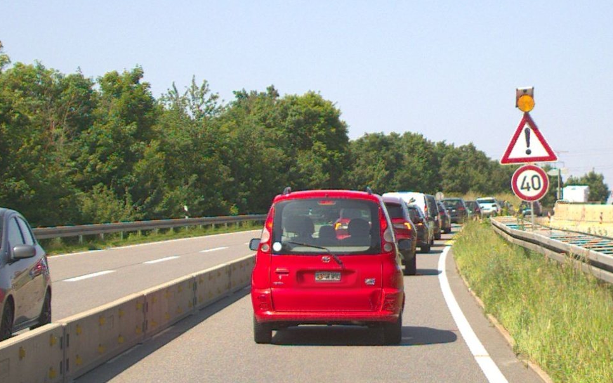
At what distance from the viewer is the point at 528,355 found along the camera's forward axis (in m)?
21.9

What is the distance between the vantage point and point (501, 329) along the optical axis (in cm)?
2588

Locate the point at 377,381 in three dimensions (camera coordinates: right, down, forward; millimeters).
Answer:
(604, 1618, 18599)

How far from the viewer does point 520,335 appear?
2465cm

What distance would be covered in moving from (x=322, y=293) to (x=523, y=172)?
21146 millimetres

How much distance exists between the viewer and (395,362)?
20582mm

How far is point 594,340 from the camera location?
1905cm

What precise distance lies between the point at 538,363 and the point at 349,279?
291 cm

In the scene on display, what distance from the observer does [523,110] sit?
43.4 m

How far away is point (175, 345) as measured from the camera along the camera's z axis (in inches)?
911

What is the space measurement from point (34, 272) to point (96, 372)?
408 centimetres

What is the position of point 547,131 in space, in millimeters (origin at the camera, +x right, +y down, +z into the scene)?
(4816, -1193, 43417)

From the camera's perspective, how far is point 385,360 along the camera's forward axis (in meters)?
21.1

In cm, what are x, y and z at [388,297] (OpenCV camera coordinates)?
(86, 110, 2269)

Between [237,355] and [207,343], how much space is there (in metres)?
1.96

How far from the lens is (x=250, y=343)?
23.4 meters
